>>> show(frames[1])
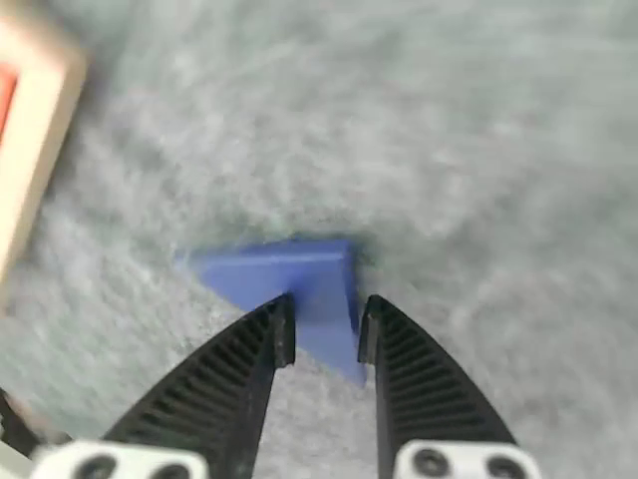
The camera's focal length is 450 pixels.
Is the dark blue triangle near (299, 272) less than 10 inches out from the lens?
yes
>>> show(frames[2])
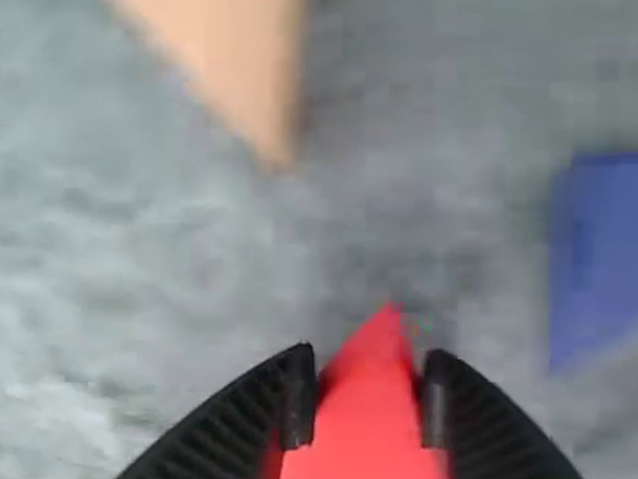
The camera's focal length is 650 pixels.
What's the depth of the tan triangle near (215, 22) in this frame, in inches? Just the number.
4.2
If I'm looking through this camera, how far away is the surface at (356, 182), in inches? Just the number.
4.9
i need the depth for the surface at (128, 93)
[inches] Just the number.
4.8
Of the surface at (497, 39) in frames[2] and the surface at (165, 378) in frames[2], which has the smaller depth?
surface at (497, 39) in frames[2]
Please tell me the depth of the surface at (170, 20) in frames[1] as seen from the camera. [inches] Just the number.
3.9
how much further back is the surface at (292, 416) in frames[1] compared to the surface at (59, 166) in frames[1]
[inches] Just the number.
1.7
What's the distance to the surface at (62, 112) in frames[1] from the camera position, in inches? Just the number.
4.4
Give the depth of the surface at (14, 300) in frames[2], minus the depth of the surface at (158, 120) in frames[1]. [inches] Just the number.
1.2
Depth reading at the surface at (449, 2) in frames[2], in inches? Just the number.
4.3
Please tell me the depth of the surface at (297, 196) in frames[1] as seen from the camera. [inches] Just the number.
4.6
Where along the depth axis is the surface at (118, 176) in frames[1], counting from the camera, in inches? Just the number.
4.9
